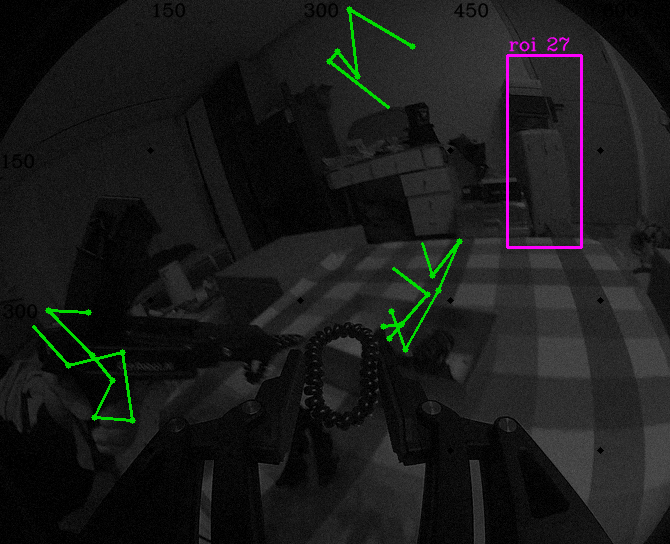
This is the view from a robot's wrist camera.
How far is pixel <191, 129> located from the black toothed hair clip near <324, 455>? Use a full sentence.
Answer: Between pixel <191, 129> and the black toothed hair clip near <324, 455>, the distance is 3.75 metres.
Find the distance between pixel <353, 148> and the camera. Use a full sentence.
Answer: The distance between the camera and pixel <353, 148> comes out to 1.87 metres.
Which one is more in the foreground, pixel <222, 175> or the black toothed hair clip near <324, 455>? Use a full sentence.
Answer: Between pixel <222, 175> and the black toothed hair clip near <324, 455>, the one that comes first in depth is the black toothed hair clip near <324, 455>.
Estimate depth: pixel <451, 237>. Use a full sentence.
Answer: In this image, the depth of pixel <451, 237> is roughly 1.70 metres.
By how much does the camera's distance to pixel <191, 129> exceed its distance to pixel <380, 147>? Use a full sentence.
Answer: The range offset of pixel <191, 129> beyond pixel <380, 147> is 0.74 metres.
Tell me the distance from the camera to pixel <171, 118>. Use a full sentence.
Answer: Relative to the camera, pixel <171, 118> sits at a depth of 2.34 metres.
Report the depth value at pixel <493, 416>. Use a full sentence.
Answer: Seen from the camera, pixel <493, 416> lies at a depth of 0.18 metres.
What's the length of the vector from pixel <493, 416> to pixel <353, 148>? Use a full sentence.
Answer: Pixel <493, 416> and pixel <353, 148> are 2.11 metres apart.
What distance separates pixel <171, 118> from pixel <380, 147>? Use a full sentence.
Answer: Pixel <171, 118> and pixel <380, 147> are 2.98 metres apart.
